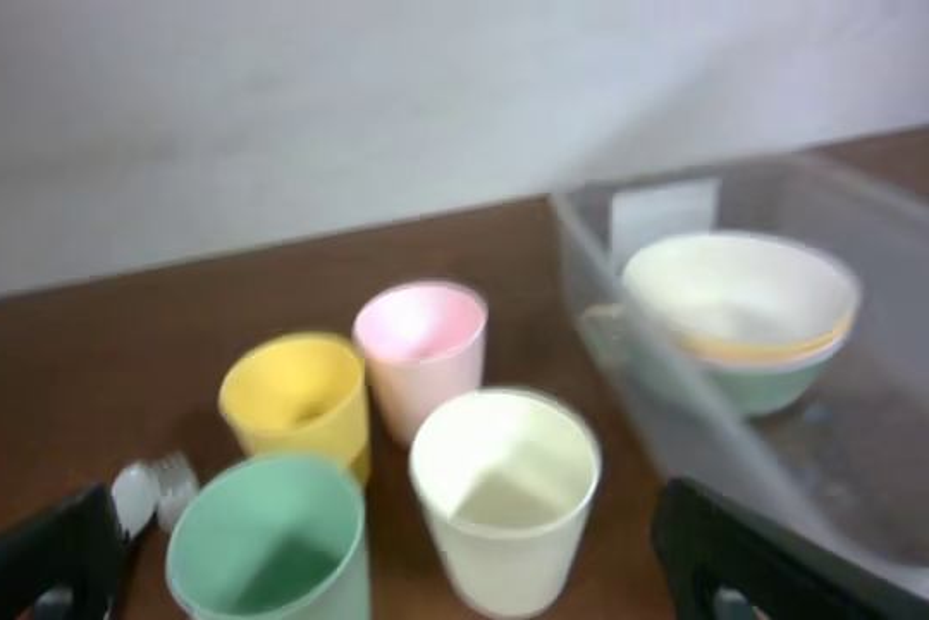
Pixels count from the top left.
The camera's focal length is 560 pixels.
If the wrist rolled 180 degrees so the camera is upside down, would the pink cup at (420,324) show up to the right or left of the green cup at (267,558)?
left
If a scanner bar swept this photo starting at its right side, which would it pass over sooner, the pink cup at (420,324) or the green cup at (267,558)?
the pink cup
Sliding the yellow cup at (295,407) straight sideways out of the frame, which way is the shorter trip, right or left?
left
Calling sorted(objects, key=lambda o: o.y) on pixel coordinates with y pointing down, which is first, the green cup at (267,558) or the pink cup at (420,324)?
the pink cup
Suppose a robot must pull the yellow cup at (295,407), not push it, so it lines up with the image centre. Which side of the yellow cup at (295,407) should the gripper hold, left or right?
right
